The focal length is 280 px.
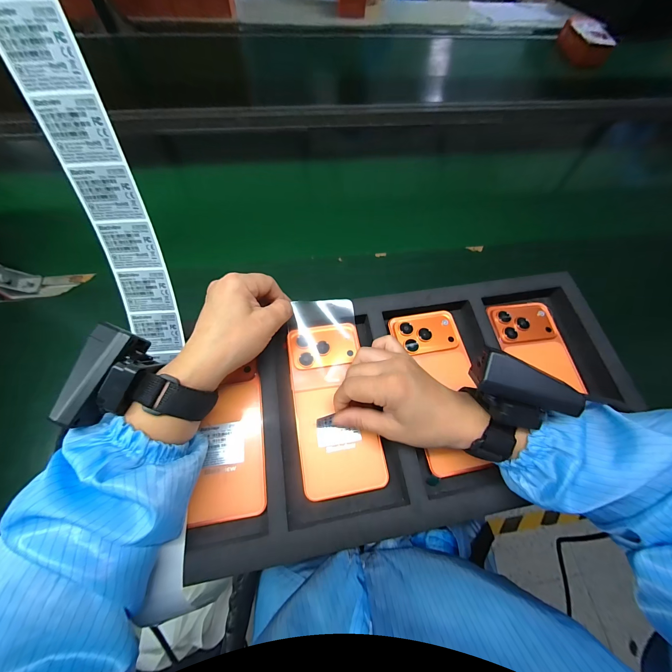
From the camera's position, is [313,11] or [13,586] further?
[313,11]

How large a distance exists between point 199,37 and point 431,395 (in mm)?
1372

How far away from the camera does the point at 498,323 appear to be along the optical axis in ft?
1.05

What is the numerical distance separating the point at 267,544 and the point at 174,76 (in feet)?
4.61

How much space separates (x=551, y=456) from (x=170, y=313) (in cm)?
32.4

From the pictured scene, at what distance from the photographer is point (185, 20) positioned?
903 millimetres

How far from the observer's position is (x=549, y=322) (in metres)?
0.32

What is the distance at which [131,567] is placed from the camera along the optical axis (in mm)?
175

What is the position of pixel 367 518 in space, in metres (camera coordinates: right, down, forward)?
(0.025, 0.147, 0.229)

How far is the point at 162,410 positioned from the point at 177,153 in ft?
5.03

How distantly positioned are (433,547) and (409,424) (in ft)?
1.03

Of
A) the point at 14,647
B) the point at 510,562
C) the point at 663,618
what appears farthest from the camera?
the point at 510,562

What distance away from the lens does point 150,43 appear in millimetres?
902

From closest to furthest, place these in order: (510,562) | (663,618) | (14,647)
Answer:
1. (14,647)
2. (663,618)
3. (510,562)

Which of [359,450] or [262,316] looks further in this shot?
[359,450]

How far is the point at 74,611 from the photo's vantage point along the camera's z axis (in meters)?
0.16

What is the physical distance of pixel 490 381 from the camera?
204 mm

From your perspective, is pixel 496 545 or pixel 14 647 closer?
pixel 14 647

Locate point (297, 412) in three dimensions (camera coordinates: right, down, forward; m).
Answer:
(-0.037, 0.073, 0.270)

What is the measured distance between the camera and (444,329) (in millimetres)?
315

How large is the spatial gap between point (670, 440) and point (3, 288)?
79.3 centimetres

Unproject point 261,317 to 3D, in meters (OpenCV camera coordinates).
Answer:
(-0.061, -0.015, 0.234)

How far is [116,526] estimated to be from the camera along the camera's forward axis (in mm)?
167
